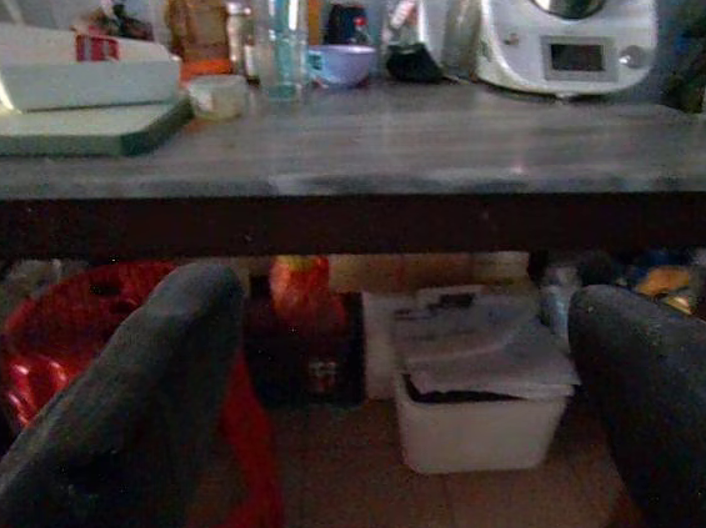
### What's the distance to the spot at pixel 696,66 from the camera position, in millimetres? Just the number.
974

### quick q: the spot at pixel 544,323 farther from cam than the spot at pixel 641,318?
Yep.

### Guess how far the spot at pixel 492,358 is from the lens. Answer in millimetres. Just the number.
941

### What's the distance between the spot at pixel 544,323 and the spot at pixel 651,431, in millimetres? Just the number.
1057

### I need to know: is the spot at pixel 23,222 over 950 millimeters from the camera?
Nope.

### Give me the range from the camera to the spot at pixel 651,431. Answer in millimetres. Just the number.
72

